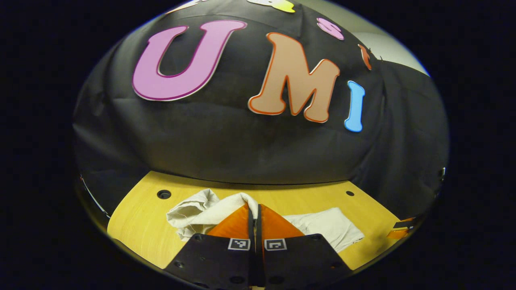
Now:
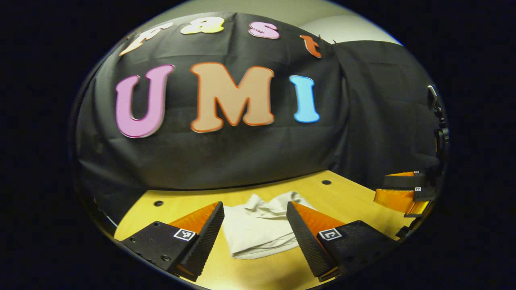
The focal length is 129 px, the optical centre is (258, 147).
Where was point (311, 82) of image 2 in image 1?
[363, 92]
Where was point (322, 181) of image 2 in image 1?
[346, 191]
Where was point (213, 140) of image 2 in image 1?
[263, 126]
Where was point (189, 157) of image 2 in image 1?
[226, 140]
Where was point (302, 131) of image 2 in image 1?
[347, 138]
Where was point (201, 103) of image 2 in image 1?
[268, 78]
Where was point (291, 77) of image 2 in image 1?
[349, 81]
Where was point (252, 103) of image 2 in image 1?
[316, 95]
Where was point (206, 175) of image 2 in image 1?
[238, 166]
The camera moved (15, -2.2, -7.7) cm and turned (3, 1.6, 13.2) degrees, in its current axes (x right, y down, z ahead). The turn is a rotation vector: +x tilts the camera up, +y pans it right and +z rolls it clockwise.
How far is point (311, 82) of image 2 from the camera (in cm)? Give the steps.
Same point in image 1: (363, 92)
Lens distortion: too large to triangulate
Depth ≈ 51.0 cm
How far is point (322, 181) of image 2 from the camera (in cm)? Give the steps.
Same point in image 1: (346, 191)
Lens distortion: too large to triangulate
Depth ≈ 60.3 cm
